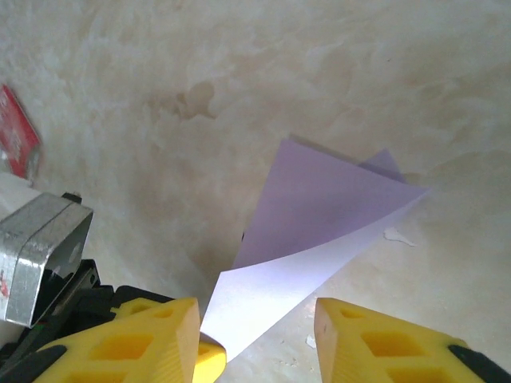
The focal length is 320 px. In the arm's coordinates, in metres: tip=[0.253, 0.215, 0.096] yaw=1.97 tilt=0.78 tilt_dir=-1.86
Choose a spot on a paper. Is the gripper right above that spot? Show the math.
Paper: at (325, 207)
Where the gripper would land: (357, 264)
Offset right in the picture ≈ -0.017 m
Offset up in the picture ≈ 0.029 m
Picture right, in the arm's axes = (cos(yaw), sin(yaw)) = (cos(1.97), sin(1.97)) = (-0.389, 0.921)
Picture up, in the arm's axes = (-sin(yaw), cos(yaw)) = (-0.921, -0.389)
Move = offset right × picture right + offset up × picture up = -0.017 × (-0.389, 0.921) + 0.029 × (-0.921, -0.389) = (-0.020, -0.027) m
Goal = tip + move = (0.253, 0.215) + (-0.020, -0.027) = (0.233, 0.188) m
Distance to move = √((-0.020)² + (-0.027)²) = 0.034 m
Lined up (within 0.02 m)? 0.034 ≥ 0.02, so no
